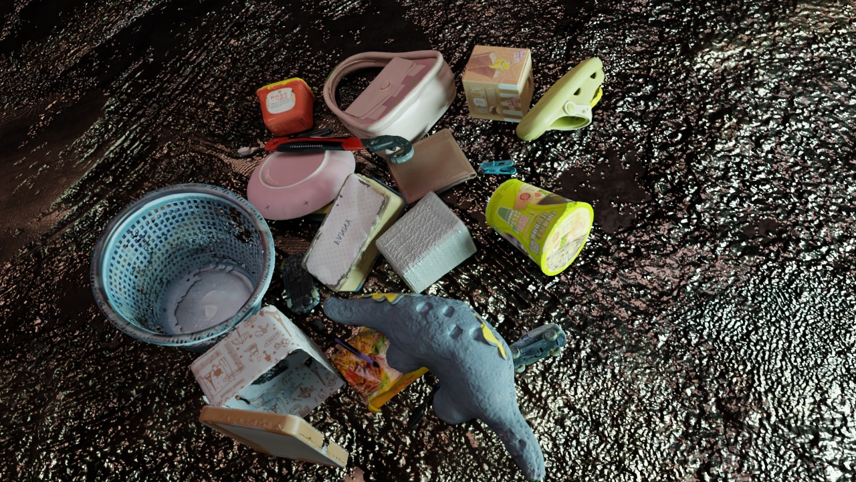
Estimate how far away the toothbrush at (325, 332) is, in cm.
85.6
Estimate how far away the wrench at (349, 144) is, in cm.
99.1
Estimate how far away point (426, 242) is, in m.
0.855
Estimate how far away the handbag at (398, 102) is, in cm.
107.7
